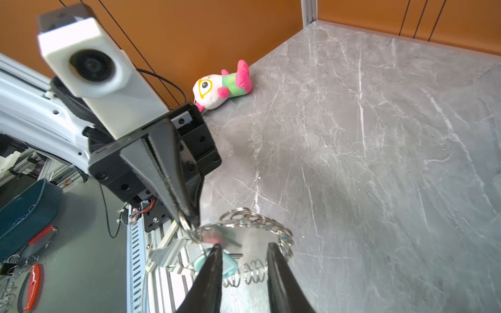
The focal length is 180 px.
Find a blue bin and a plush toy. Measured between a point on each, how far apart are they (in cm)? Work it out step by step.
Blue bin: at (37, 203), depth ≈ 50.9 cm
Plush toy: at (214, 88), depth ≈ 51.9 cm
Difference across the image ≈ 60.5 cm
Depth difference = 51.9 − 50.9 = 1.0 cm
Total distance = √(difference across the image² + depth difference²) = √(60.5² + 1.0²) = 60.5 cm
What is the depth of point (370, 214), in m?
0.275
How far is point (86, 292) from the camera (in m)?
0.376
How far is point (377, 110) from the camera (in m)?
0.371
